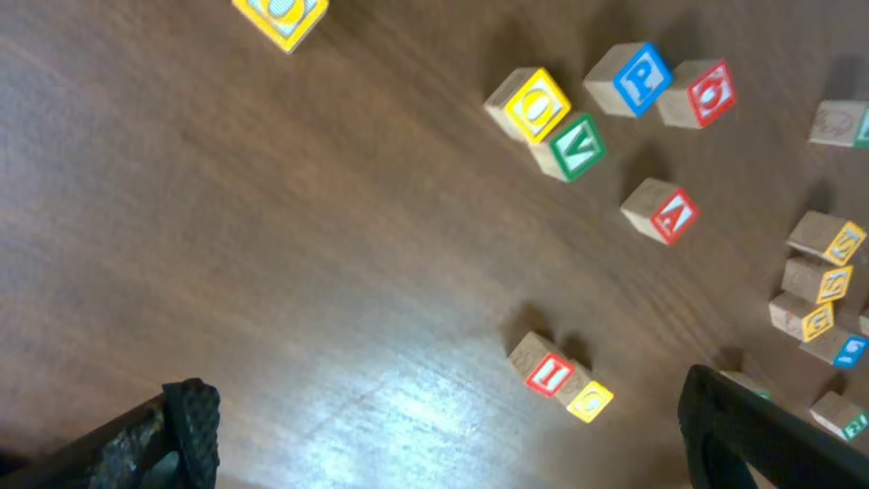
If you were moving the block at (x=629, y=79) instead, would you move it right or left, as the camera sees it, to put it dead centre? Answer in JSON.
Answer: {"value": "left"}
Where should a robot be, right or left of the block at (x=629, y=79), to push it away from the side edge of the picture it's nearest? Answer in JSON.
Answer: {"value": "right"}
